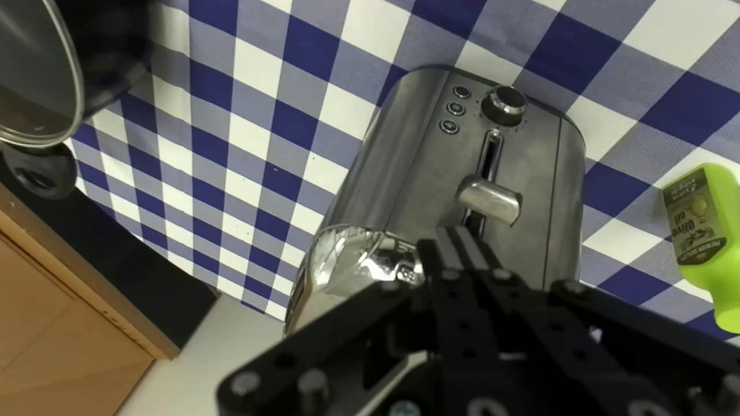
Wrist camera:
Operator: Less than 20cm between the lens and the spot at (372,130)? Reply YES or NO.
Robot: NO
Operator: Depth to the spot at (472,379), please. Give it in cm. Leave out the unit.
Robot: 7.6
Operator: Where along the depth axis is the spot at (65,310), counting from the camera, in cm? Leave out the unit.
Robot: 91.6
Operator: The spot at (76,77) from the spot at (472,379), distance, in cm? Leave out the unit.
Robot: 32.9
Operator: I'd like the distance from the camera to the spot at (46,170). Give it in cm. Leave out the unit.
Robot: 40.5
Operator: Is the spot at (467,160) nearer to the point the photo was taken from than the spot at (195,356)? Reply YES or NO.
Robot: YES
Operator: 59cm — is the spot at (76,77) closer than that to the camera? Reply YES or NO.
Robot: YES
